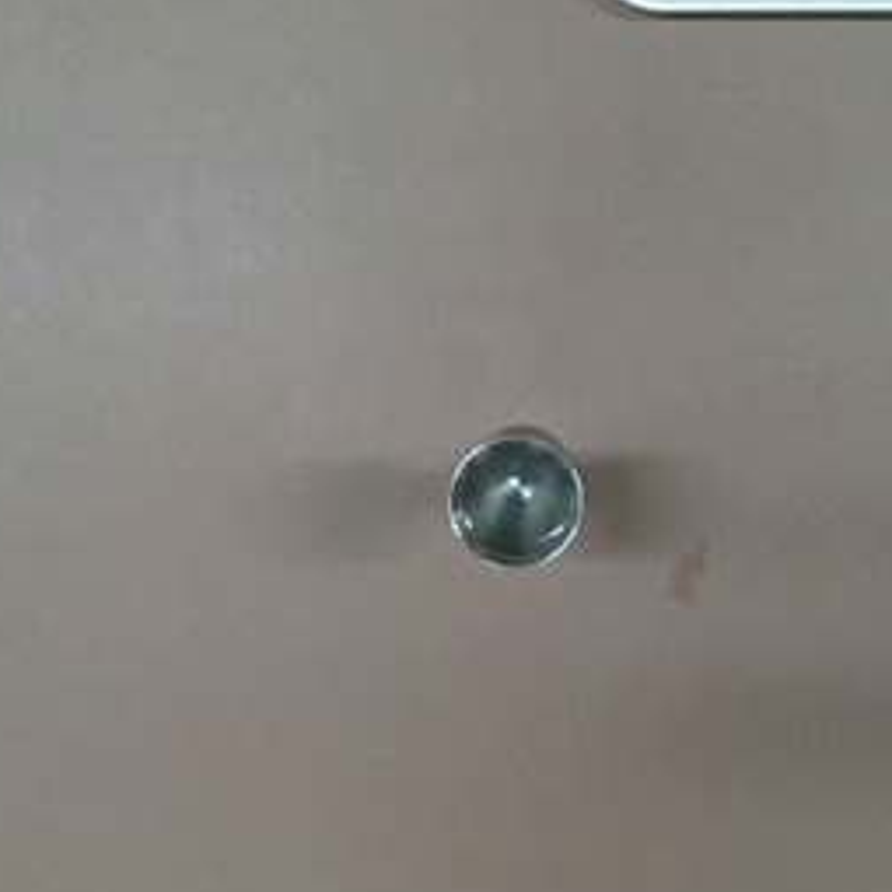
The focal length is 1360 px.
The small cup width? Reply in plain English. 4.8 centimetres or so.
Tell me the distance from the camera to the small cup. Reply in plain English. Estimated at 48.0 centimetres.
